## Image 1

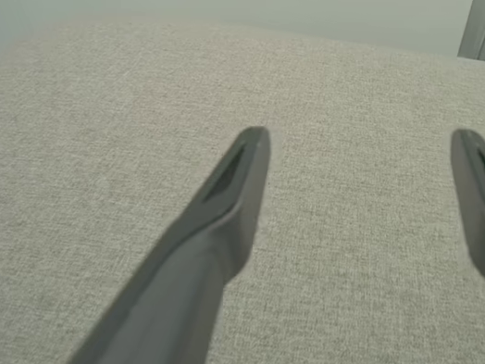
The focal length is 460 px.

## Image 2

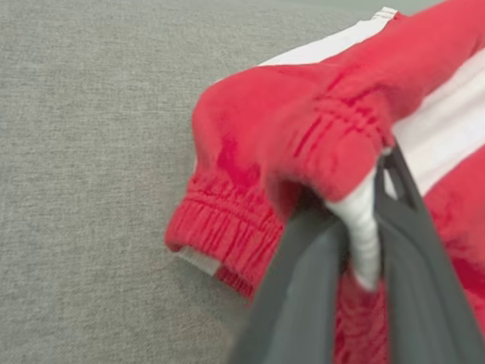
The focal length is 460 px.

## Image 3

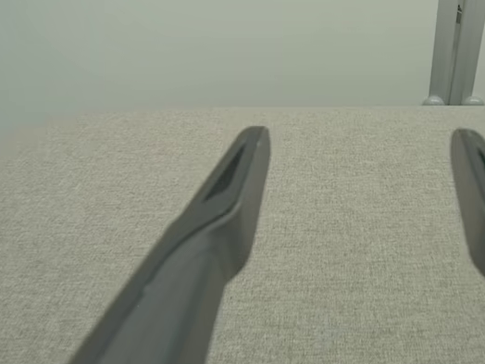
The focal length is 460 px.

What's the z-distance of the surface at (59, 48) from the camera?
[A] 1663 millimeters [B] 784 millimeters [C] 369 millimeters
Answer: B
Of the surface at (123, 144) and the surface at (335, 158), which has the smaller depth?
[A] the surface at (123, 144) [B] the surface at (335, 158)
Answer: B
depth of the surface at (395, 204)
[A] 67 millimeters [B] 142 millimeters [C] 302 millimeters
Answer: C
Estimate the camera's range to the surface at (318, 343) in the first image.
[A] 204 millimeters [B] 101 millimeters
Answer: A
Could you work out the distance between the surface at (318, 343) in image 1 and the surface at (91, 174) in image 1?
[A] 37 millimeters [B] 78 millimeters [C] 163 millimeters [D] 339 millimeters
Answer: C
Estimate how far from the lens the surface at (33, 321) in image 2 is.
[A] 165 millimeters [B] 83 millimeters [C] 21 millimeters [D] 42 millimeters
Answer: A
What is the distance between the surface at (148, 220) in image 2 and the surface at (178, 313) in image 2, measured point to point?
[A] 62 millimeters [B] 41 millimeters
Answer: B
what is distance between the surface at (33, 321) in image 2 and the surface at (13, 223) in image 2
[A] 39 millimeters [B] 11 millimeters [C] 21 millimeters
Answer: A
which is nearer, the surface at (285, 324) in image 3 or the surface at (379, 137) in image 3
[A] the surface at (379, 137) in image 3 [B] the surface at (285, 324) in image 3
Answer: B
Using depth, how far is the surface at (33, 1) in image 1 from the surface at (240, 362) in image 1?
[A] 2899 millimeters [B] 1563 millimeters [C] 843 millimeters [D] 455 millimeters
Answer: C
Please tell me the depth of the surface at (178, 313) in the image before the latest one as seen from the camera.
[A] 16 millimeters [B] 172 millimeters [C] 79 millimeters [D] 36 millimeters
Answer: B
